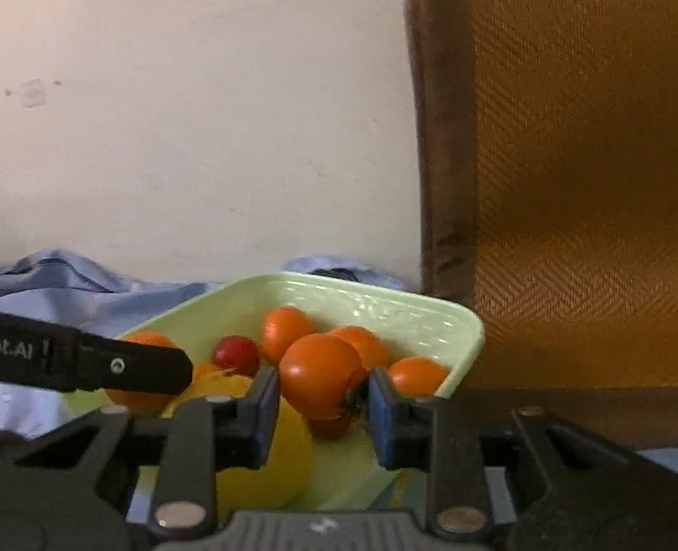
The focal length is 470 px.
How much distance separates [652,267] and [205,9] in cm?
36.3

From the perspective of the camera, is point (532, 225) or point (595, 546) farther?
point (532, 225)

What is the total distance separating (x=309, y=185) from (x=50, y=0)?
0.293 meters

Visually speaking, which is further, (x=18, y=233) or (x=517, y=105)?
(x=18, y=233)

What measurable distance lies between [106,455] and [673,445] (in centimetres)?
24.7

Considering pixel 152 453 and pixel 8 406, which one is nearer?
pixel 152 453

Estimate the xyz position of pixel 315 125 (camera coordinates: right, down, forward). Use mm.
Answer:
(-16, -104, 320)

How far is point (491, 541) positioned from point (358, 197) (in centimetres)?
29.7

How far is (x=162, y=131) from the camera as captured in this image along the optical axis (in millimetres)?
349

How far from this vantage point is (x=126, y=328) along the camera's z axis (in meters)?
0.374

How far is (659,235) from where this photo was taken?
0.271 metres

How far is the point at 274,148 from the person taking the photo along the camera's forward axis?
1.100 ft

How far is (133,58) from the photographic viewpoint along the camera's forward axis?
32.5cm

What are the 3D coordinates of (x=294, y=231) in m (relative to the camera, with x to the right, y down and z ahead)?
(-0.034, -0.033, 0.361)

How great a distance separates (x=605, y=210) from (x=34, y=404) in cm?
40.2

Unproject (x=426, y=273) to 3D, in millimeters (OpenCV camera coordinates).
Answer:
(62, -1, 335)

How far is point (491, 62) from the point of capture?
0.252 m

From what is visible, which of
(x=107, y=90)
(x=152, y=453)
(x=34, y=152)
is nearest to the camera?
(x=152, y=453)

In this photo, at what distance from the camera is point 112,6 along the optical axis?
30.7 centimetres

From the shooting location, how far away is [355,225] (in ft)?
1.139

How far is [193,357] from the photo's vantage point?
0.931 feet

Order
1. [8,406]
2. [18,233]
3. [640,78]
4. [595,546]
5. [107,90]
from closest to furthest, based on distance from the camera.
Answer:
[595,546]
[640,78]
[8,406]
[107,90]
[18,233]

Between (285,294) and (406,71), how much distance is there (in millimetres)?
167
